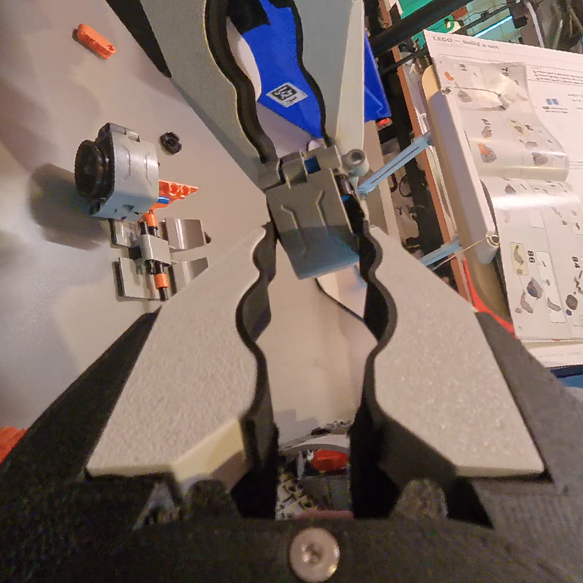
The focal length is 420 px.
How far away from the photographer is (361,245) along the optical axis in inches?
4.98

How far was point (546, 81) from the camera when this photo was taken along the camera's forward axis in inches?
19.97

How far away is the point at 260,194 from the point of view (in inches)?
15.71

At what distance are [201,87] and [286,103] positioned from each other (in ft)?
1.106

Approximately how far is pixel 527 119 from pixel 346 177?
45.1 centimetres

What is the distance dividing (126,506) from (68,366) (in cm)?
17.2

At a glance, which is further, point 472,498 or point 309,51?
point 309,51

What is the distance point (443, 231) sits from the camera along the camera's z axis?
6.026 ft

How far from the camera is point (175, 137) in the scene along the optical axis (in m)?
0.313

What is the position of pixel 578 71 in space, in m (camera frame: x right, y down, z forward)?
(0.397, -0.307, 0.531)

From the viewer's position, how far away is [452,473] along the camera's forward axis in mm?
63

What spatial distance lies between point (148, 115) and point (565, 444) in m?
0.317

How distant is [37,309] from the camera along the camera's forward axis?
0.206 meters

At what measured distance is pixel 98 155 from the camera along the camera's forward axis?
215 millimetres

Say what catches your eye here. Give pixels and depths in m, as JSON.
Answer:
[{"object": "assembly", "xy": [314, 217], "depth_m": 0.139}]

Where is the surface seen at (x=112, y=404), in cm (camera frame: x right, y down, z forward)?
(-3.0, 1.9, 7.5)
